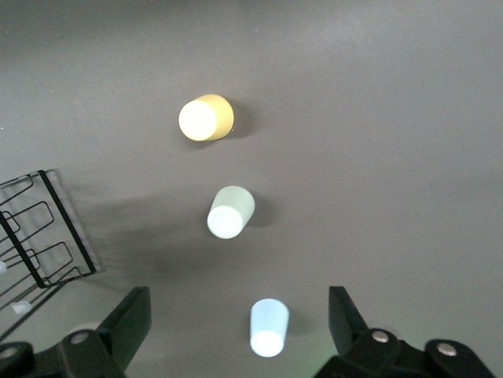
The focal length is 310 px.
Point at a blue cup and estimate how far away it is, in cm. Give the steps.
Position in the image: (269, 327)
Edges: (269, 298), (269, 357)
Span in the image = 357 − 298 = 59 px
Real span ≈ 10.6 cm
Depth = focal length × real span ÷ span in the image = 310 × 10.6 ÷ 59 = 55.7 cm
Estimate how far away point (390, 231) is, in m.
0.549
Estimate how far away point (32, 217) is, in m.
0.610
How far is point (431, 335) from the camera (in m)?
0.605
